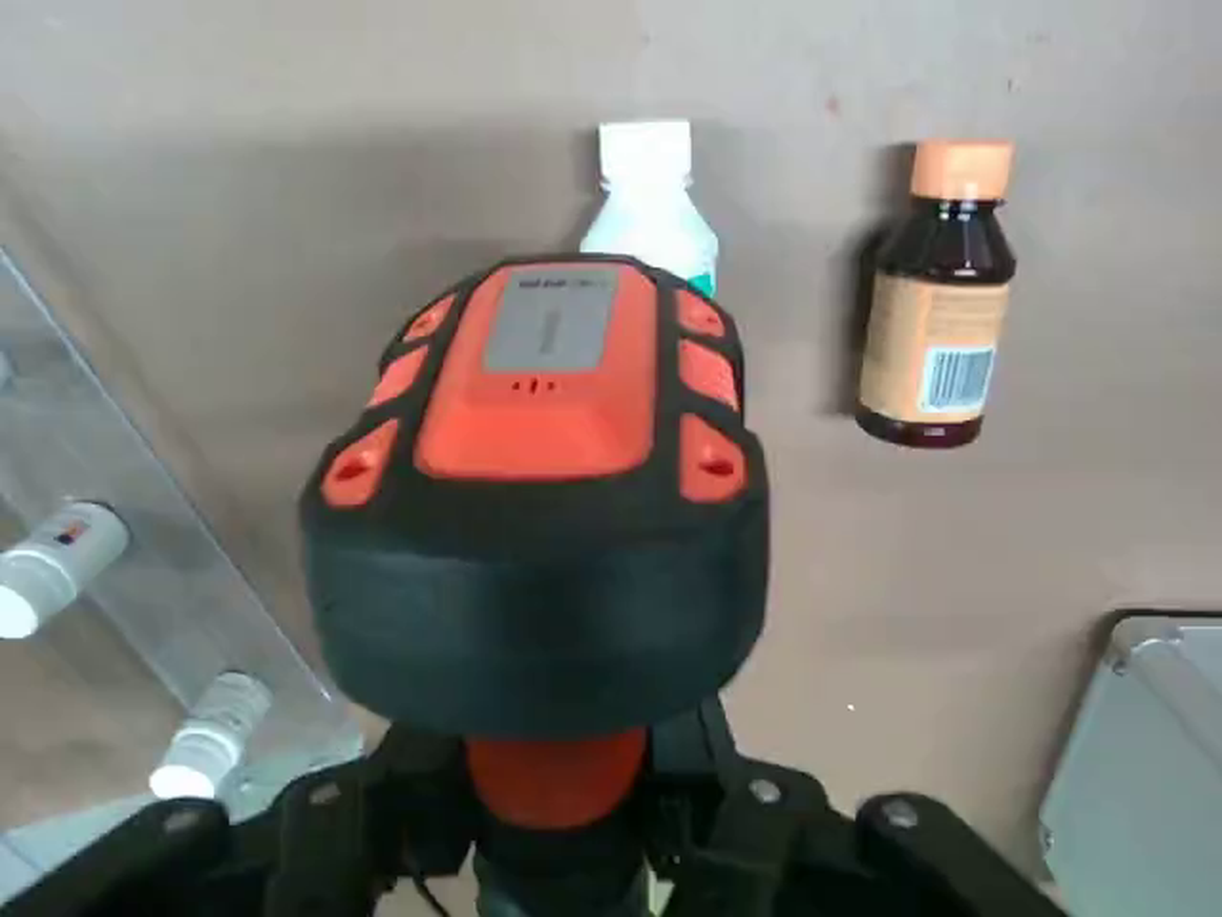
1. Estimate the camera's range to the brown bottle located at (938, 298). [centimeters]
23.5 cm
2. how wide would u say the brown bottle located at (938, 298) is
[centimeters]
4.0 cm
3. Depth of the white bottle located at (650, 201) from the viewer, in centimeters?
22.7 cm
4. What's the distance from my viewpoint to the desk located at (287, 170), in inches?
10.1 in
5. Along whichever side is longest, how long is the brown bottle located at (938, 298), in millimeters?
97 mm
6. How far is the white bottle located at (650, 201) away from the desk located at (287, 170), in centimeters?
13.0 cm
